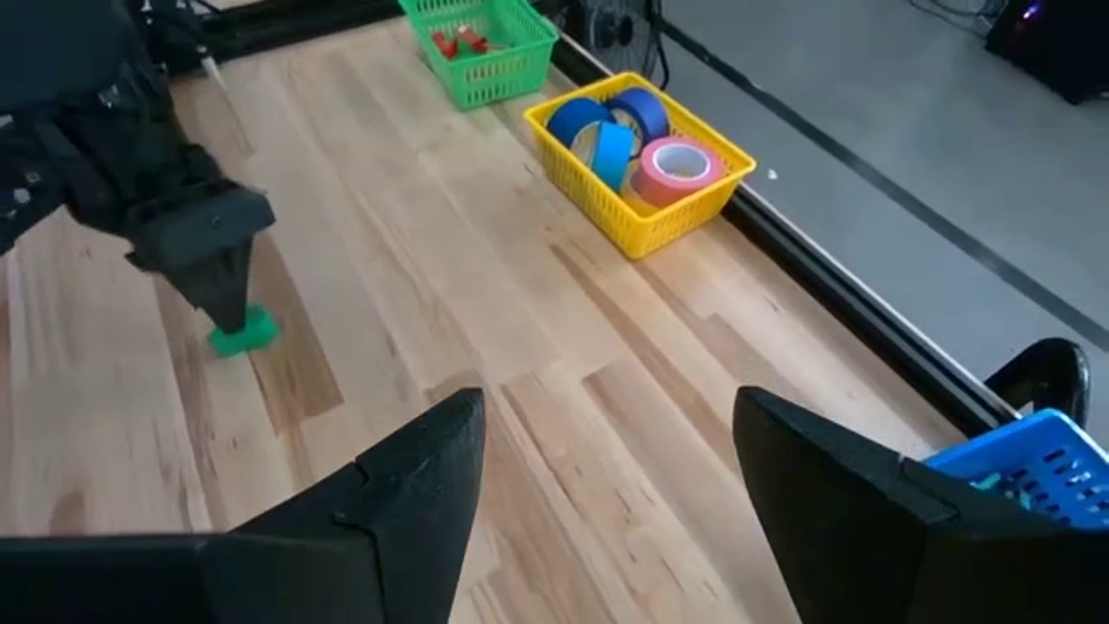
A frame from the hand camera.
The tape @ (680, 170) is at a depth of 43 cm.
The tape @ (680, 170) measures 6 cm across.
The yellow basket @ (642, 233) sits 39 cm from the camera.
